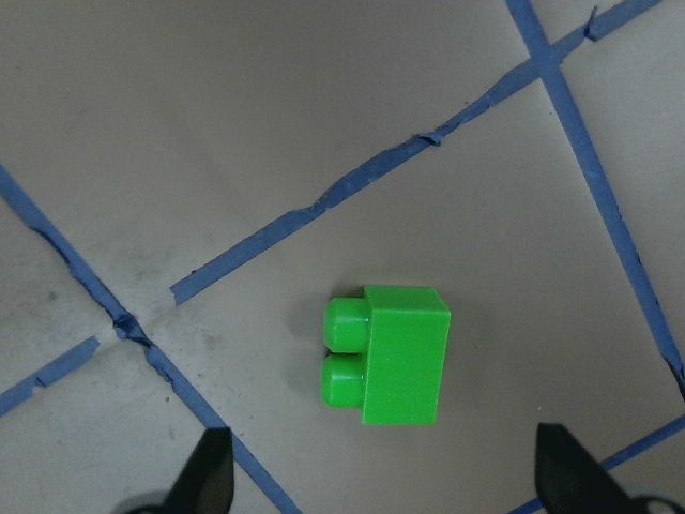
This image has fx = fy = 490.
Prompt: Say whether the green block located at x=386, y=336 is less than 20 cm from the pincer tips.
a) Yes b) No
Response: a

